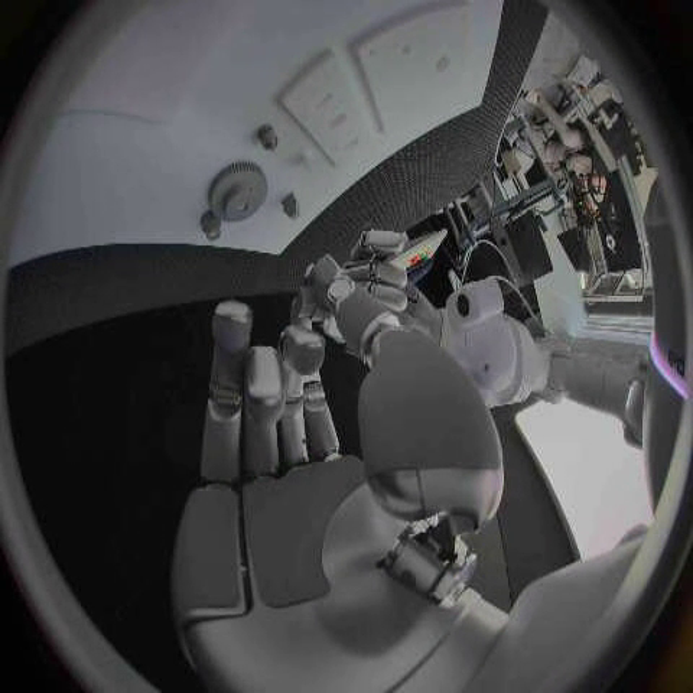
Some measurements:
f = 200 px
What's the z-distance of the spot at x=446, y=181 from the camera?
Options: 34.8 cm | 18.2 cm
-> 34.8 cm
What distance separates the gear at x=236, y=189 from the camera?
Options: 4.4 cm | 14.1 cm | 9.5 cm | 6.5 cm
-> 14.1 cm
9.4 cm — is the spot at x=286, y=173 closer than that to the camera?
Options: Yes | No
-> No
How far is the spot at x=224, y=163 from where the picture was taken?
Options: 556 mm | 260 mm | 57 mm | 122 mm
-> 122 mm
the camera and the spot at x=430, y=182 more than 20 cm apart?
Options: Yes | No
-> Yes
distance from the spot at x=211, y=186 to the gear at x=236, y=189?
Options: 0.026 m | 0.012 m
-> 0.026 m
